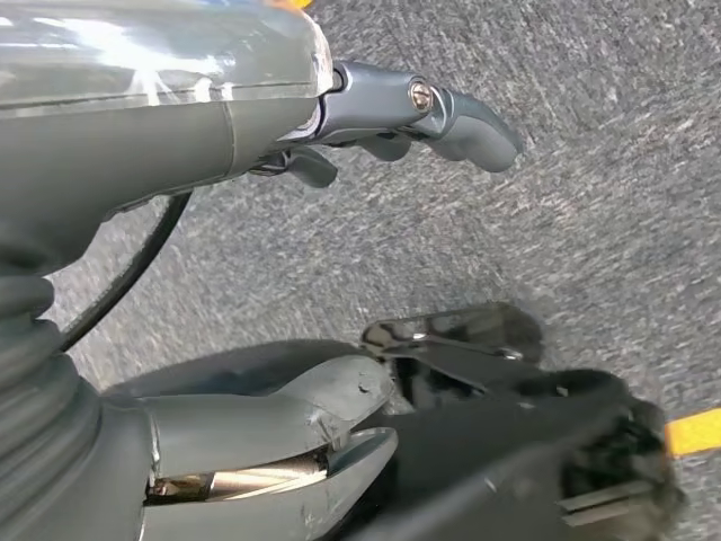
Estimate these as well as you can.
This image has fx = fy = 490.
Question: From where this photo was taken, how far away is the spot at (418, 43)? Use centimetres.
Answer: 19.8 cm

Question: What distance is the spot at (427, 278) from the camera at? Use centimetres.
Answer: 20.2 cm

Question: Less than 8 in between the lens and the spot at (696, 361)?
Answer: yep

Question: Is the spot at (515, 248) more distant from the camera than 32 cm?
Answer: nope

